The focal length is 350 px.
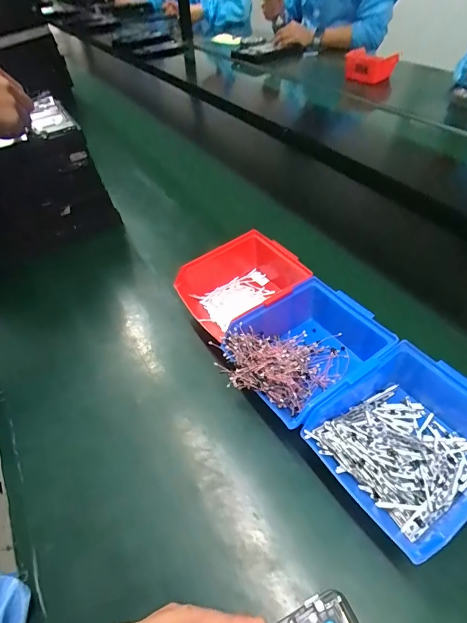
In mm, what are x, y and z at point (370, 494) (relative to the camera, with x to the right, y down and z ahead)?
(114, 153, 296)

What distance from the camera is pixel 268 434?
1.177 ft

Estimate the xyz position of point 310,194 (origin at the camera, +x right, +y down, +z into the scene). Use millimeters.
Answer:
(194, -293, 892)

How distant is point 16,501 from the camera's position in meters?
0.33

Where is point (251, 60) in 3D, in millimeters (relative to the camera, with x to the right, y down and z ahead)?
(65, -913, 1292)

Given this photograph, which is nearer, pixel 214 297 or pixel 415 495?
pixel 415 495

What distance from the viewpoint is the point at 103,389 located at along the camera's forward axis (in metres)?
0.41

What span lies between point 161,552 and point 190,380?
6.30 inches

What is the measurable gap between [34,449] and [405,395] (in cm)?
37.9

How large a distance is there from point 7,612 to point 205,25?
2109mm

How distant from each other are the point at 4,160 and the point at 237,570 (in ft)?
1.79

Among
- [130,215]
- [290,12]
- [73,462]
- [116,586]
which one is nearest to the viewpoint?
[116,586]

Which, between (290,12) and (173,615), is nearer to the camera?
(173,615)

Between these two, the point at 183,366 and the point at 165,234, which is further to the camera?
the point at 165,234

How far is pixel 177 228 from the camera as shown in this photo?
630 mm

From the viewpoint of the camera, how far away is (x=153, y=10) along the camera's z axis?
2.19m

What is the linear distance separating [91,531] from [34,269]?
391mm

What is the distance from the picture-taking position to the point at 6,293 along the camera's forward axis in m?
0.52

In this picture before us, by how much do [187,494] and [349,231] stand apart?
2.410ft

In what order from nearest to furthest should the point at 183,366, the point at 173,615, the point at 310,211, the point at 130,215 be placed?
the point at 173,615
the point at 183,366
the point at 130,215
the point at 310,211

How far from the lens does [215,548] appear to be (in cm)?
29.3

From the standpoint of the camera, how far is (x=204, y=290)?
1.566 ft

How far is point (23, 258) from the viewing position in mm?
537
